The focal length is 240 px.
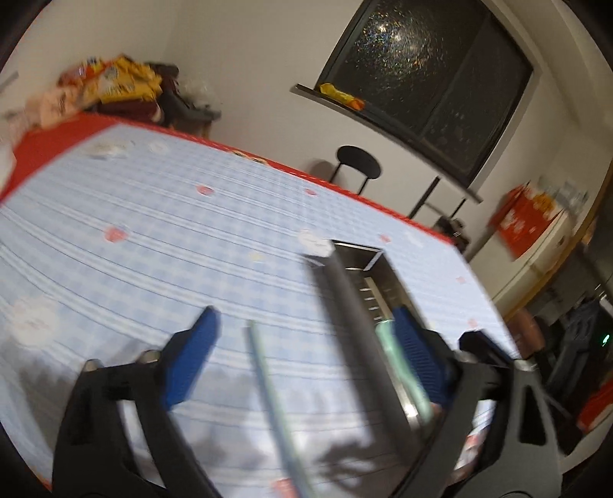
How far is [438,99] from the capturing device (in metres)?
1.146

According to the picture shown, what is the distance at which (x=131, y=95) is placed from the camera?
0.475 m

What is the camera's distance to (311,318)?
0.819 ft

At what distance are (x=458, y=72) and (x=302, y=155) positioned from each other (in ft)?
4.100

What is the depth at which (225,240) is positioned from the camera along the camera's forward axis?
0.920ft

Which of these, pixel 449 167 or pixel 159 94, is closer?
pixel 159 94

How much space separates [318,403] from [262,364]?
0.062 meters

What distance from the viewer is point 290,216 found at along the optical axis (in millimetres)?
389

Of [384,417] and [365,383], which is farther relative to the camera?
[365,383]

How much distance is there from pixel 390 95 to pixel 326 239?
1.267 meters

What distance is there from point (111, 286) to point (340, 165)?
1.138m

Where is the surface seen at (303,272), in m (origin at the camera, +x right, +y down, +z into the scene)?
(-0.004, 0.034, 0.301)

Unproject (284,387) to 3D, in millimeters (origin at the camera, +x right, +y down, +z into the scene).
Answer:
(-19, 122, 177)

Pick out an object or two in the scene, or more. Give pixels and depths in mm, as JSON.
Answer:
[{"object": "green chopstick", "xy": [268, 387], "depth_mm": 171}]

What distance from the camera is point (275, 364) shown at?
191mm

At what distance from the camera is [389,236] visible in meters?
0.514

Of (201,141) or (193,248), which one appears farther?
(201,141)

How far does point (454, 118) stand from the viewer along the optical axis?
1233 mm
